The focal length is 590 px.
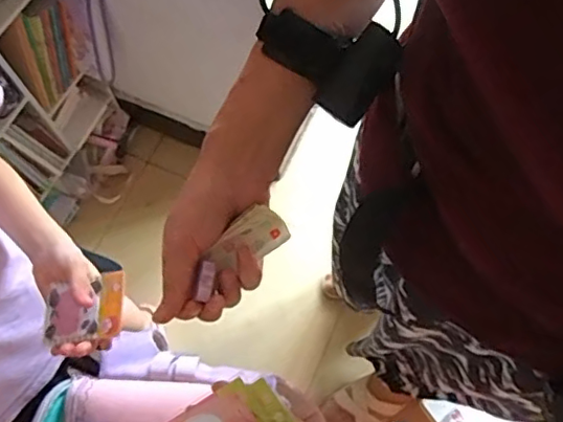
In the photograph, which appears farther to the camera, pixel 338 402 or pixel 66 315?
pixel 338 402

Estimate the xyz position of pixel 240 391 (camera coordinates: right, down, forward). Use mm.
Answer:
(-30, 127, 431)

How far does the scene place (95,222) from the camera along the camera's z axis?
145.0 centimetres

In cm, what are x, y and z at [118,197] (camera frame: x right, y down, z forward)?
(-41.2, -3.6, 148.2)

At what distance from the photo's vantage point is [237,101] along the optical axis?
0.427 metres

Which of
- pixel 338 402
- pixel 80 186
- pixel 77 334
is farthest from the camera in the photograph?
pixel 80 186

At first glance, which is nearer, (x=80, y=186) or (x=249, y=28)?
(x=249, y=28)

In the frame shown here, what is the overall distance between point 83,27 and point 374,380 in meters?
0.923

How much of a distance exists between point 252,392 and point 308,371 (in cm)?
91.9

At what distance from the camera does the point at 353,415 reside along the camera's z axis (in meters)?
1.255

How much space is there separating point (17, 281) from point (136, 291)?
2.363ft

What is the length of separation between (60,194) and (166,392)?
87.0cm

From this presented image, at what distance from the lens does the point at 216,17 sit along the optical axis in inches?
37.13

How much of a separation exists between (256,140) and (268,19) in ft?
0.290

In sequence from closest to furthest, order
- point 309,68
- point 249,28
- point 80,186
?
point 309,68, point 249,28, point 80,186

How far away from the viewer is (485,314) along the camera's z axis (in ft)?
1.307

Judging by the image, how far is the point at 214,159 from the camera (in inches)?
17.00

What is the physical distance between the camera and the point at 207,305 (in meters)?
0.441

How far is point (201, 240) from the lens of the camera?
436 mm

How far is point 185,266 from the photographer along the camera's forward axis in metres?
0.438

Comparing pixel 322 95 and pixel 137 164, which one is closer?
pixel 322 95

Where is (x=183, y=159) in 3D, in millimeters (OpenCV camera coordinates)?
(-265, -139, 1581)

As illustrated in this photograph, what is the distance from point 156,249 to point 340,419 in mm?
557
